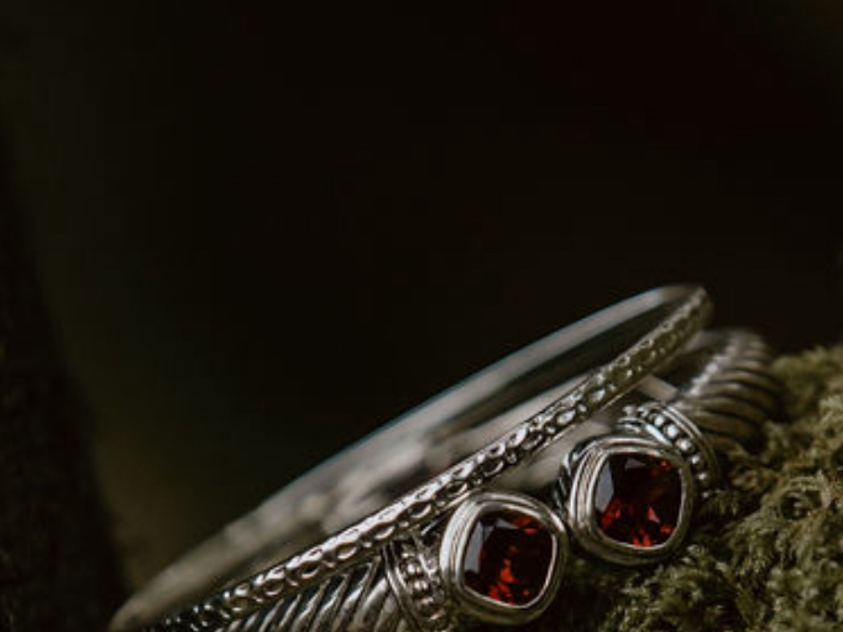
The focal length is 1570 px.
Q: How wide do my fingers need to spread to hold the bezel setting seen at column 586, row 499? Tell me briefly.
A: roughly 1.2 cm
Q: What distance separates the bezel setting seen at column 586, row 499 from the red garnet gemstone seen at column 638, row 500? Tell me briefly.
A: The distance is about 0.5 cm.
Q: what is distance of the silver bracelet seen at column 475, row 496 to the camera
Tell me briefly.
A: Estimated at 14.1 cm.
